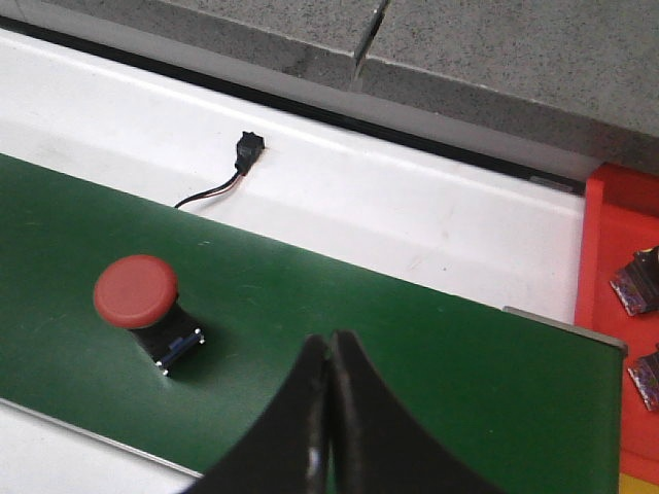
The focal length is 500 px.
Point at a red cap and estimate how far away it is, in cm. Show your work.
Pixel: (136, 292)
Edges: (95, 291), (176, 291)
Size in pixels = 176 - 95 = 81 px
Physical size: about 3.6 cm
Depth = focal length * physical size / size in pixels = 500 * 3.6 / 81 = 22.2 cm
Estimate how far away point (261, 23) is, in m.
0.41
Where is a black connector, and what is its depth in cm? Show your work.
Pixel: (250, 146)
Edges: (237, 169), (256, 135)
Size in pixels = sqrt((256 - 237)^2 + (169 - 135)^2) = 39 px
Physical size: about 3.7 cm
Depth = focal length * physical size / size in pixels = 500 * 3.7 / 39 = 47.4 cm
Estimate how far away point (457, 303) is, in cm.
31.9
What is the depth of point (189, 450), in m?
0.27
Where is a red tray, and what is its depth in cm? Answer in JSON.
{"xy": [621, 220], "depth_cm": 43.8}
